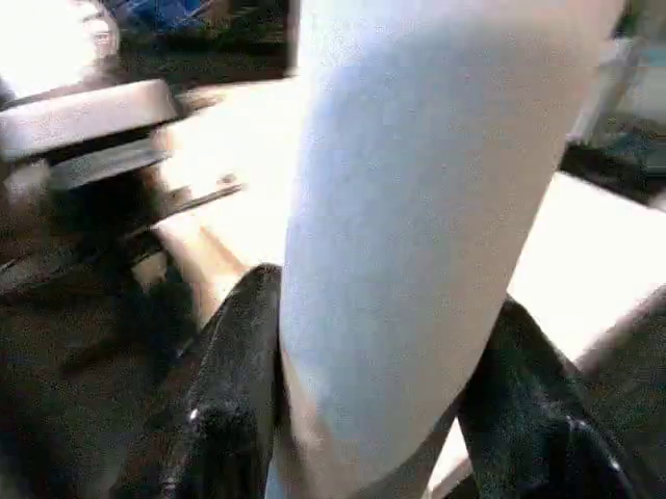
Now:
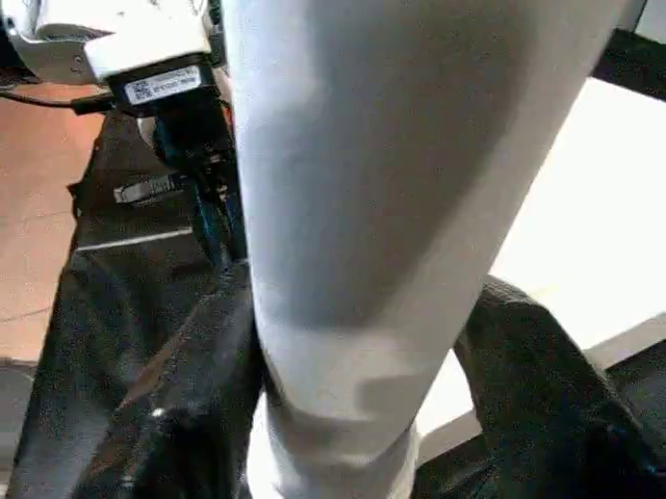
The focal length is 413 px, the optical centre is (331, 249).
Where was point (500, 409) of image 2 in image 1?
on the gripper
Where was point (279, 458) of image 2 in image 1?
out of view
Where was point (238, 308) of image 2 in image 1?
on the gripper
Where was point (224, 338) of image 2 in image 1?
on the gripper
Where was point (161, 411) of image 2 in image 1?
on the gripper
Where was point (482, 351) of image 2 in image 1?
on the gripper
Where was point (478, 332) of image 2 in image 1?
on the gripper
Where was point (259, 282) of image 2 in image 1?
on the gripper
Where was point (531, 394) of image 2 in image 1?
on the gripper
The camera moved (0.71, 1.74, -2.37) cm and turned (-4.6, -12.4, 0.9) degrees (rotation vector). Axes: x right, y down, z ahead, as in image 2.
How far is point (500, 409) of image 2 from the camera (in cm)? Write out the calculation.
In image 1: it moves with the camera, so can't triangulate
Depth by eye: about 7.5 cm
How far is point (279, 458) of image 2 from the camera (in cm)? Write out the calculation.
In image 1: out of view, so can't triangulate
Depth by eye: about 9.5 cm
